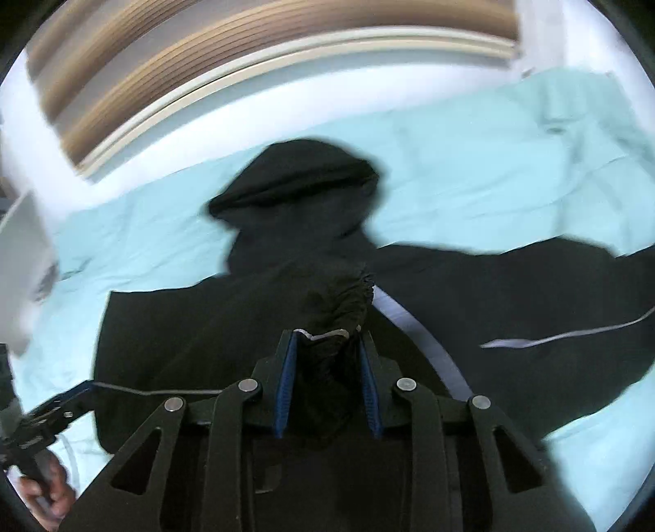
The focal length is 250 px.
1. Point to the hood, then give the depth in metres. Write 'can't see it' for anything that's not in the picture.
295,184, 0.373 m
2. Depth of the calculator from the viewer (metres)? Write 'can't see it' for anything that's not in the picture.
can't see it
3. What distance separates the spot at 300,100 from the camera (metres)?
Around 0.515 m.
4. Point to a teal cover. Write 'can't see it' for anything that's not in the picture.
491,164
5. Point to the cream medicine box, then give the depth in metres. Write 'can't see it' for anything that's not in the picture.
can't see it
